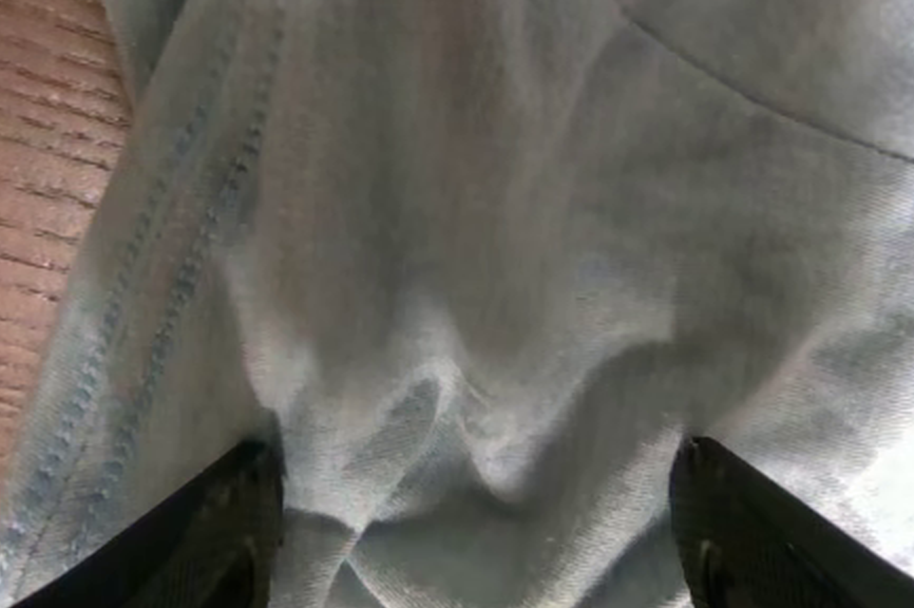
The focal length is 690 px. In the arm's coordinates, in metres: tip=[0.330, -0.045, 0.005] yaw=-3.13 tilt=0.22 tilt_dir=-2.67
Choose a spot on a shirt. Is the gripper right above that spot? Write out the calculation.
Shirt: at (600, 169)
Where the gripper would land: (463, 445)
Gap right in the image ≈ 0.017 m
Gap up in the image ≈ 0.042 m
Image right, in the arm's axes = (cos(yaw), sin(yaw)) = (cos(-3.13), sin(-3.13)) = (-1.000, -0.012)
Image up, in the arm's axes = (-sin(yaw), cos(yaw)) = (0.012, -1.000)
Move = gap right · image right + gap up · image up = 0.017 · (-1.000, -0.012) + 0.042 · (0.012, -1.000) = (-0.016, -0.042) m
New position = tip + move = (0.330, -0.045) + (-0.016, -0.042) = (0.314, -0.087) m
Distance to move = √((-0.016)² + (-0.042)²) = 0.045 m
Lined up (within 0.02 m)? 0.045 ≥ 0.02, so no
